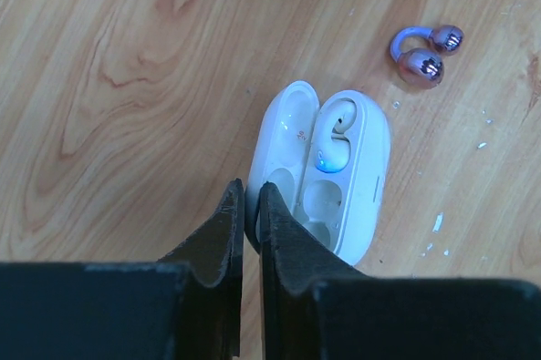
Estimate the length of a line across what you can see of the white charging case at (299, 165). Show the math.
Real span ≈ 4.8 cm
Opposite edges: (254, 155), (384, 185)
Span in the image = √((384 − 254)² + (185 − 155)²) = 133 px
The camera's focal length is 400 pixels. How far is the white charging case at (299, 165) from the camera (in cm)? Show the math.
Depth = focal length × real span ÷ span in the image = 400 × 4.8 ÷ 133 = 14.4 cm
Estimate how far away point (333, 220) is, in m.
0.139
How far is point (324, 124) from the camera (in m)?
0.144
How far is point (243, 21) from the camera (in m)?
0.176
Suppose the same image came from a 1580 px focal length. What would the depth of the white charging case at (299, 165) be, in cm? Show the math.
Depth = focal length × real span ÷ span in the image = 1580 × 4.8 ÷ 133 = 57.0 cm
